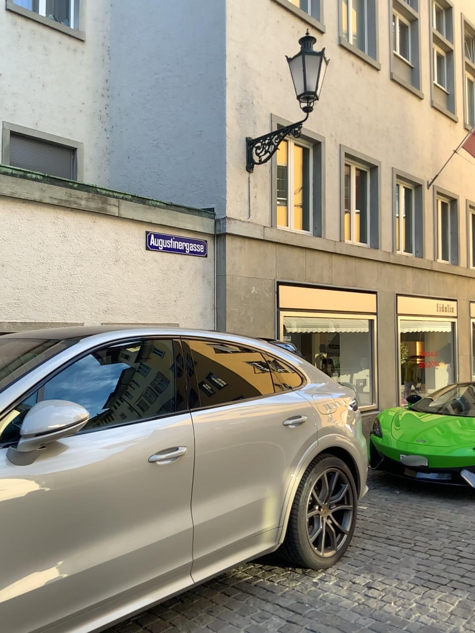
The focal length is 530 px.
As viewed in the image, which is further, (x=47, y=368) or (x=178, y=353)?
(x=178, y=353)

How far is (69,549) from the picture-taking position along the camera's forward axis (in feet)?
7.24

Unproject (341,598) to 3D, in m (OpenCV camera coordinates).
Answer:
(0.60, 1.67, 3.03)

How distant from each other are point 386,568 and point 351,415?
105 cm

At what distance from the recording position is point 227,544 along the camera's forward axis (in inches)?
116

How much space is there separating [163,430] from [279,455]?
926 mm

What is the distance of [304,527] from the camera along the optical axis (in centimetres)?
339

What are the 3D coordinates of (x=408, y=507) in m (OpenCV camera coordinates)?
(1.55, 1.78, 4.74)

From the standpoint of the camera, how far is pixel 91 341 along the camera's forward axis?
8.76ft

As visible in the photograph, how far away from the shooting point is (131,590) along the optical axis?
2.44 meters

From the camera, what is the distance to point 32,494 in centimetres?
210

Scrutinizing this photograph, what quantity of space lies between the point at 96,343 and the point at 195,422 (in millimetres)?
664

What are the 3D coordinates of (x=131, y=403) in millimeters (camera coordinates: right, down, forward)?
(-612, 543, 3053)

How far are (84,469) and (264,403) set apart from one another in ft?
4.27

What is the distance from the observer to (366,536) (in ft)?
13.1

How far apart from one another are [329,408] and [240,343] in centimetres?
82

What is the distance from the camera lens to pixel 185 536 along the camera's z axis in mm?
2672

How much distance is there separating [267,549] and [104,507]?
4.36 feet

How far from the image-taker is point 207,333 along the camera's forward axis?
3193 millimetres
